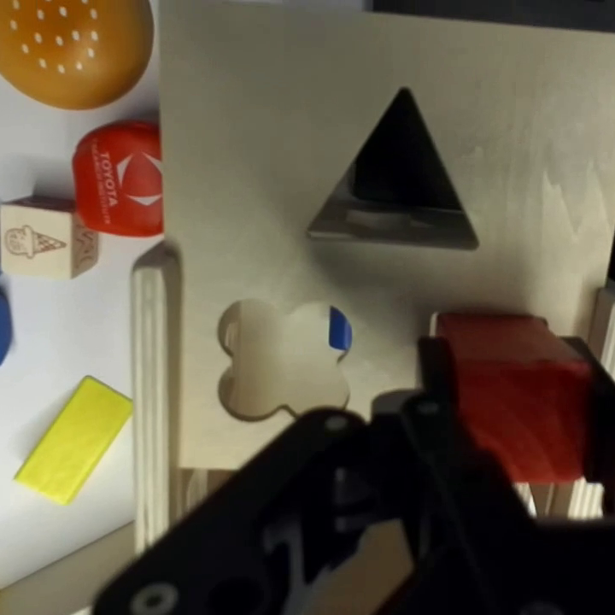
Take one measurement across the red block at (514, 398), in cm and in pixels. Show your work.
Real size ≈ 2.9 cm
Edge pixels: (458, 397), (588, 400)
Size in pixels = √((588 - 458)² + (400 - 397)²) = 130 px
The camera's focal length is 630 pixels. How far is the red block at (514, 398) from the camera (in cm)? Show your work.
Distance from the camera = focal length × real size / size in pixels = 630 × 2.9 / 130 = 14.1 cm
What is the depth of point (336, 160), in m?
0.161
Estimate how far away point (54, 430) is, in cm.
30.9
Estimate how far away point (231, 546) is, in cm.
8.9
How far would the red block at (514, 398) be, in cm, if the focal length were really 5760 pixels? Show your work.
Distance from the camera = focal length × real size / size in pixels = 5760 × 2.9 / 130 = 128.5 cm
